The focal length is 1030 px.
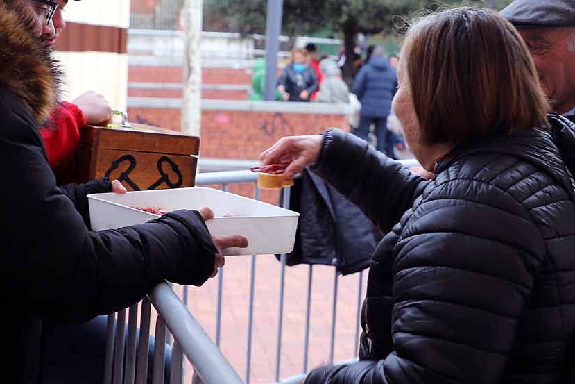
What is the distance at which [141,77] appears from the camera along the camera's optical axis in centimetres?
2497

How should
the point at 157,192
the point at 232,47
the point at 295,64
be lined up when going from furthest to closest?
the point at 232,47
the point at 295,64
the point at 157,192

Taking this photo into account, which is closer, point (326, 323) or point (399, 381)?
point (399, 381)

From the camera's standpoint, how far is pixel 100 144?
2.67 meters

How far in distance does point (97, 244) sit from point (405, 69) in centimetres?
74

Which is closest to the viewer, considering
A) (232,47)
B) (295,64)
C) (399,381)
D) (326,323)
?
(399,381)

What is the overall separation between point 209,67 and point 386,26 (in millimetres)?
5261

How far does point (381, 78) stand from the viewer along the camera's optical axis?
16.3 meters

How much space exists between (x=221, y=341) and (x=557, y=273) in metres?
4.38

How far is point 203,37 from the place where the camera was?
2932 centimetres

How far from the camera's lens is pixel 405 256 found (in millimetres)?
1932

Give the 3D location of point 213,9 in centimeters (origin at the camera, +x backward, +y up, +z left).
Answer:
(-2781, 496, 202)

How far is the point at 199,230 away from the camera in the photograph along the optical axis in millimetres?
2111

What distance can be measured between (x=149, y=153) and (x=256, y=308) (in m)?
4.90

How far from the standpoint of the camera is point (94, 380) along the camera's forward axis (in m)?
2.84

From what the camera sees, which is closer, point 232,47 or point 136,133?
point 136,133

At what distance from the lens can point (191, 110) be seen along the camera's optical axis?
1591cm

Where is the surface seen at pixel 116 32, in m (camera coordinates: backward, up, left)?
(-10.60, 1.65, 1.77)

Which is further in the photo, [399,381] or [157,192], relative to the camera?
[157,192]

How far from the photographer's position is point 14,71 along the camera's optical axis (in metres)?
1.90

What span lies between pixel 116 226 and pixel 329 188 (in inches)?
62.8

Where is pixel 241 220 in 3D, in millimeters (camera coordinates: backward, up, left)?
(-2310, -64, 103)

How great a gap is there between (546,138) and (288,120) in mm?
14194
